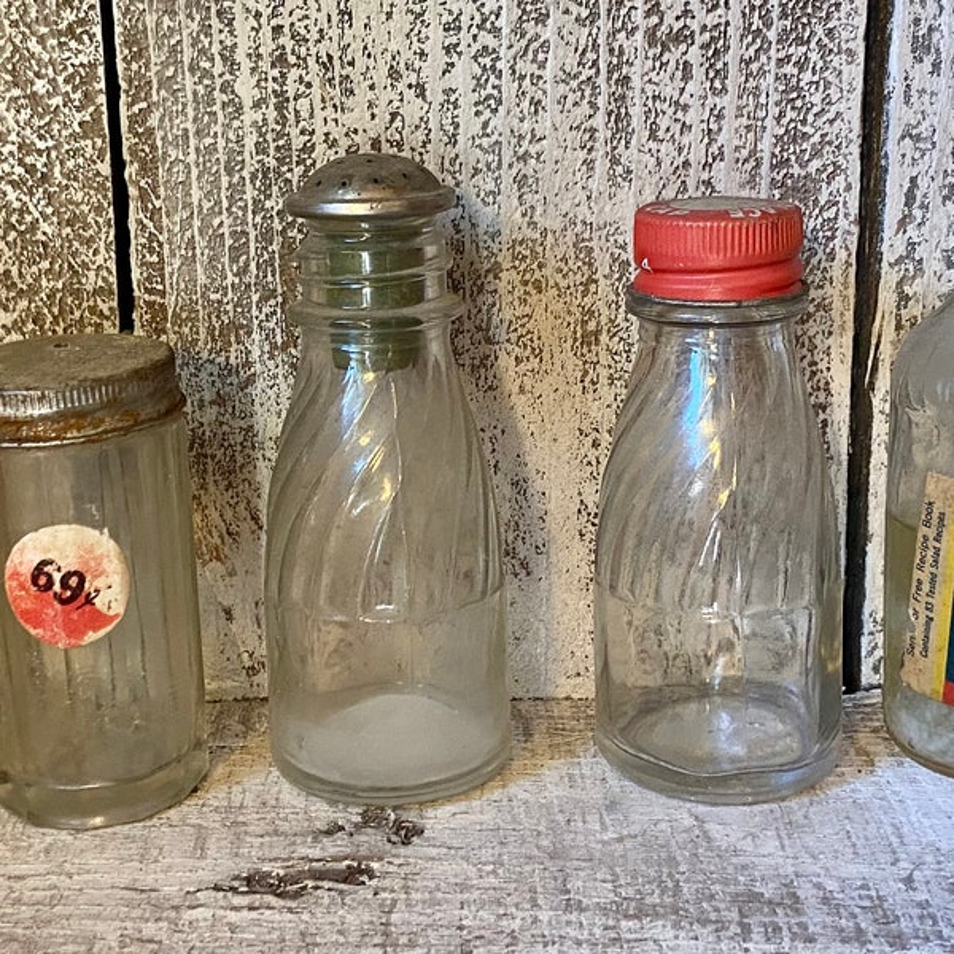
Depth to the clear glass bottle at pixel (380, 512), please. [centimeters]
About 48.3 centimeters.
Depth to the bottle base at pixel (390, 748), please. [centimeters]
About 48.3 centimeters.
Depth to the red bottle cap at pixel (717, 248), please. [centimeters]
About 44.0 centimeters.
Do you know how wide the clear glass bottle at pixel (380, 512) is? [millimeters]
49 millimeters wide.
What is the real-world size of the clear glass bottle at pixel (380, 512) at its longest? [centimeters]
About 14.5 centimeters.
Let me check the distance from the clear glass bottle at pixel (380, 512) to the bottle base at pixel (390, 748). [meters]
That's roughly 0.053 meters.
